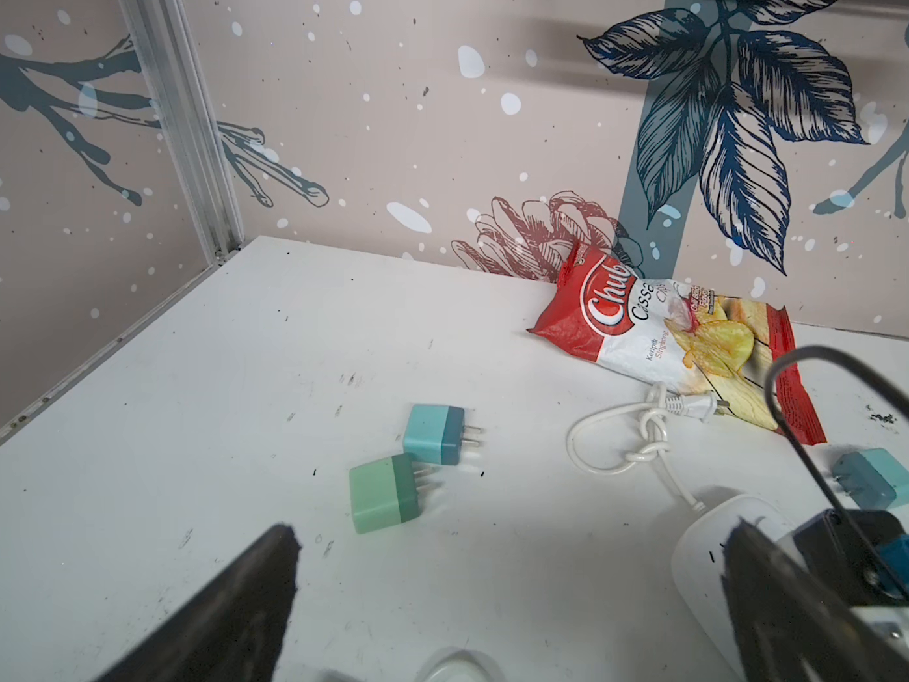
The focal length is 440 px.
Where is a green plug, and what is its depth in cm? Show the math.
Location: (382, 480)
Opposite edges: (351, 501), (415, 484)
Span in pixels = √((415 − 351)² + (501 − 484)²) = 66 px
Actual span ≈ 4.5 cm
Distance = focal length × actual span / span in pixels = 440 × 4.5 / 66 = 30.0 cm
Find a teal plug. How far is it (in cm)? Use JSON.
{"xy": [434, 440], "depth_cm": 35.4}
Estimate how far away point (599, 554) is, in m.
0.322
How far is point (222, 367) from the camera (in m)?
0.429
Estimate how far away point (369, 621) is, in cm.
27.8
